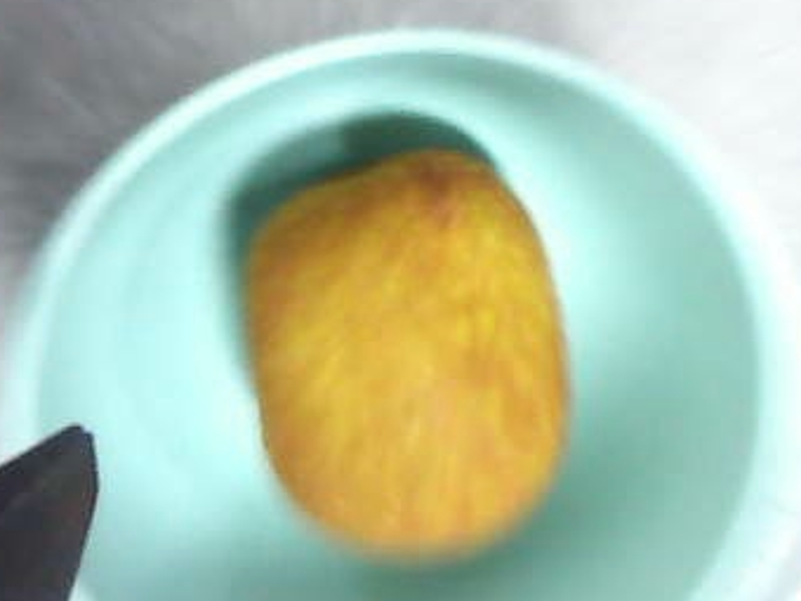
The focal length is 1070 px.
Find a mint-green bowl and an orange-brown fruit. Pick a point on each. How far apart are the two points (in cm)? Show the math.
Mint-green bowl: pixel (693, 331), depth ≈ 18.3 cm
Orange-brown fruit: pixel (408, 345), depth ≈ 16.8 cm
Gap in the image plane ≈ 4.8 cm
Depth gap = 18.3 - 16.8 = 1.5 cm
Distance = √(gap in the image plane² + depth gap²) = √(4.8² + 1.5²) = 5.0 cm
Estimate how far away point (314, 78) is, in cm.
17.0
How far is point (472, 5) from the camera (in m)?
0.20
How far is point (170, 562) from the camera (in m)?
0.18
